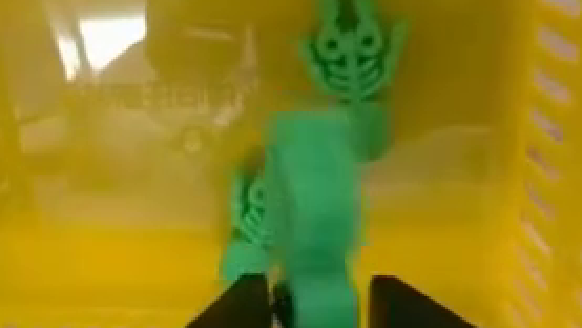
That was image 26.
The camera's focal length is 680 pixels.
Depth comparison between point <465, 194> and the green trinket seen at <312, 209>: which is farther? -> point <465, 194>
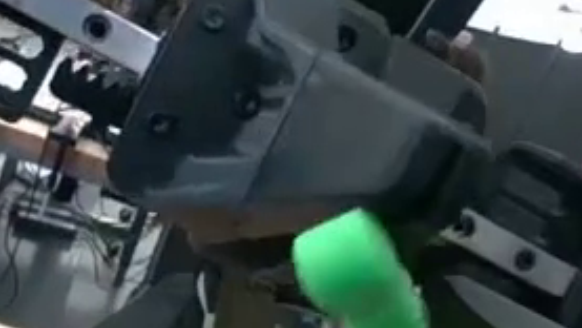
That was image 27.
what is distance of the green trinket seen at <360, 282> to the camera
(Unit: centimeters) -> 9.4
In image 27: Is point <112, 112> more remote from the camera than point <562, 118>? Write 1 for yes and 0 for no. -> 0
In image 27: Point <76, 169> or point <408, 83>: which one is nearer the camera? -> point <408, 83>
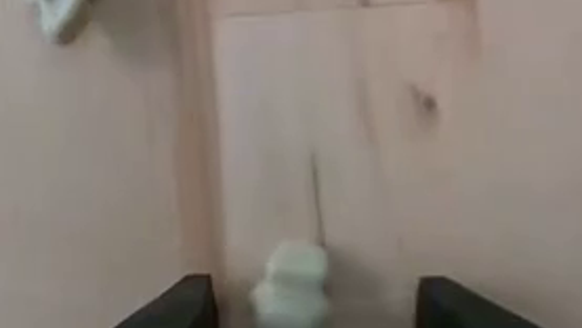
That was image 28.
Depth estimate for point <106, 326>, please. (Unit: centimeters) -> 10.6
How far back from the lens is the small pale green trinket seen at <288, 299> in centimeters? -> 10.6
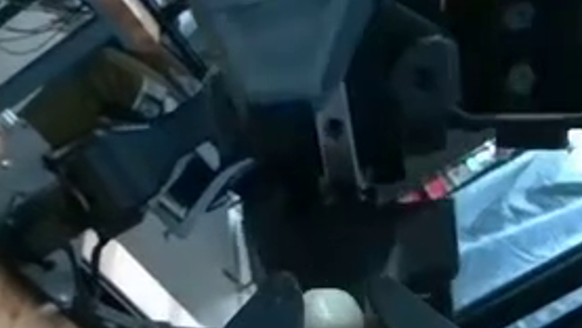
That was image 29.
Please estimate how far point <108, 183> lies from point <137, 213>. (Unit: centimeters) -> 3.8
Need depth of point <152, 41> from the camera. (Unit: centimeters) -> 161.5
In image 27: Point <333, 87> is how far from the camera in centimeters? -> 11.6
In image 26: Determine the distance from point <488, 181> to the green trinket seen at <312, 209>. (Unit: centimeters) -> 5.0
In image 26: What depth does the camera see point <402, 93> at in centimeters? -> 12.6
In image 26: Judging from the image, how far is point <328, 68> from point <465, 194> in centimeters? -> 3.7
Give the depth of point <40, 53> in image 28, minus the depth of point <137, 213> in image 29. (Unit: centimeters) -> -49.8
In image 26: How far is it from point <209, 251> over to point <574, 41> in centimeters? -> 8.2
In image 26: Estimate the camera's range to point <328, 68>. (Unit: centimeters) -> 12.1
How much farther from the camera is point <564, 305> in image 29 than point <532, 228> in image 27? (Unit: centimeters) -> 234.1
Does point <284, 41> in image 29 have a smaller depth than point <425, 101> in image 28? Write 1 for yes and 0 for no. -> 0
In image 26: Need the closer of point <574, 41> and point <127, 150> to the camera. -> point <574, 41>
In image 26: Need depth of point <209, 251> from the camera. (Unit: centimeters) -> 14.6
